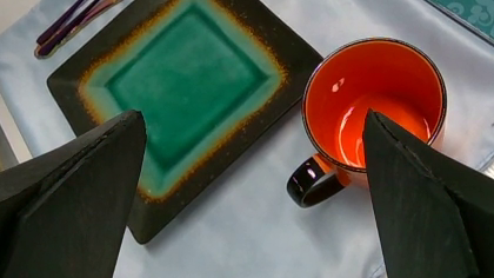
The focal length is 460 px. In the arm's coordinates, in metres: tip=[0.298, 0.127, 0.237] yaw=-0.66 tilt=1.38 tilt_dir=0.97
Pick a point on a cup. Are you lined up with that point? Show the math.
Cup: pixel (384, 75)
Where the gripper would land, going straight down: (351, 229)
Gap right in the image ≈ 0.036 m
Gap up in the image ≈ 0.097 m
Image right, in the arm's axes = (cos(yaw), sin(yaw)) = (cos(-0.66), sin(-0.66)) = (0.790, -0.613)
Image up, in the arm's axes = (-sin(yaw), cos(yaw)) = (0.613, 0.790)
Move = gap right * image right + gap up * image up = 0.036 * (0.790, -0.613) + 0.097 * (0.613, 0.790) = (0.088, 0.055) m
Target = tip + move = (0.298, 0.127) + (0.088, 0.055) = (0.386, 0.182) m
Length of the move = sqrt(0.088^2 + 0.055^2) = 0.104 m
Lined up (within 0.02 m)? 0.104 >= 0.02, so no
